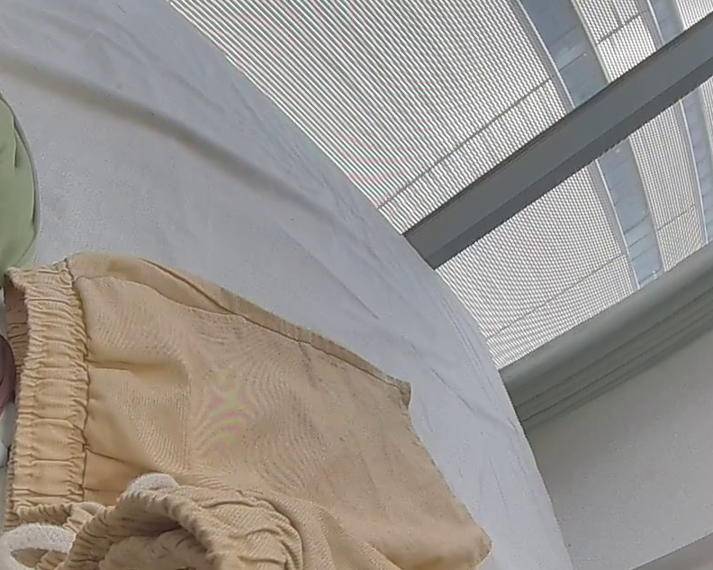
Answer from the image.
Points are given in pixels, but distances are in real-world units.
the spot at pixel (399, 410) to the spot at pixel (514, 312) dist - 148.9 cm
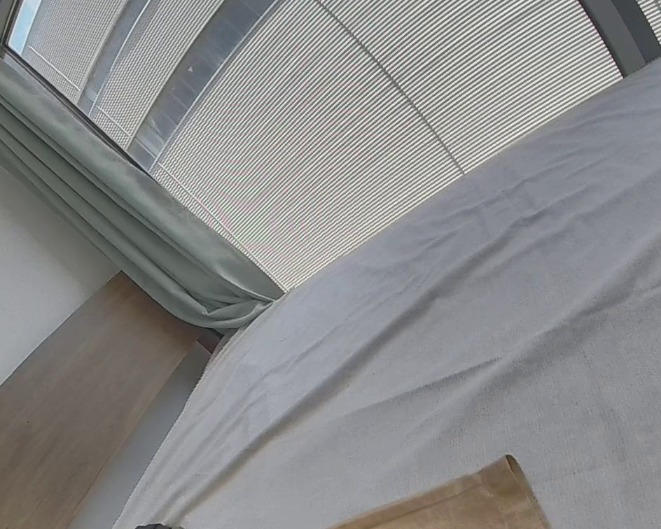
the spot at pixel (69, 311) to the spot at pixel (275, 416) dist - 92.4 cm
